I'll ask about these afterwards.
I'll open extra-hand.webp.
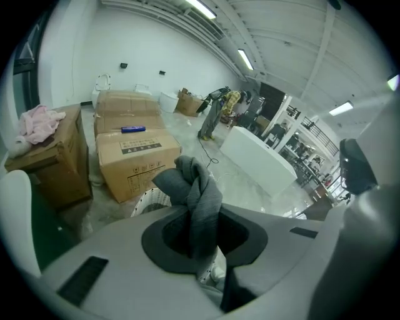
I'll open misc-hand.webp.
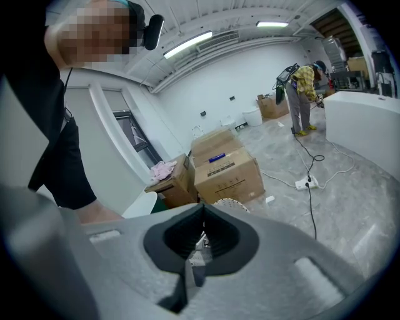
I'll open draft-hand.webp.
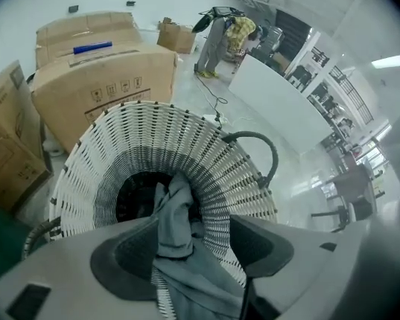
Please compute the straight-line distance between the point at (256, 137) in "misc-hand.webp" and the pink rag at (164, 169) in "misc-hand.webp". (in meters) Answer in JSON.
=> {"value_m": 1.99}
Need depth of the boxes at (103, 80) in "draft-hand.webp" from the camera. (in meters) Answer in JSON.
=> {"value_m": 0.24}
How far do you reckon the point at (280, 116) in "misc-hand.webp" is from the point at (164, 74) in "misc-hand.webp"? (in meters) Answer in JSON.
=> {"value_m": 3.89}
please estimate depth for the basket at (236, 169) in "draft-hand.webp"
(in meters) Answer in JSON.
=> {"value_m": 0.26}
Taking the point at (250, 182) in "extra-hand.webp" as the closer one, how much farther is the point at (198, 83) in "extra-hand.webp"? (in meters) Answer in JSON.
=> {"value_m": 1.57}
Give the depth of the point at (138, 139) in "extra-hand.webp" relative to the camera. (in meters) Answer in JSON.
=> {"value_m": 0.58}
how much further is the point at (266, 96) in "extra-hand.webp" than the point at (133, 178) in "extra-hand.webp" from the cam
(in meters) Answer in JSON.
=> {"value_m": 3.20}
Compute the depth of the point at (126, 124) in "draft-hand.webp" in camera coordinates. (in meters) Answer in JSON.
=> {"value_m": 0.24}
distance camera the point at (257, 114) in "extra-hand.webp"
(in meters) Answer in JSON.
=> {"value_m": 4.03}
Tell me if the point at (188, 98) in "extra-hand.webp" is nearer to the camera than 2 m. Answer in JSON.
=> {"value": false}
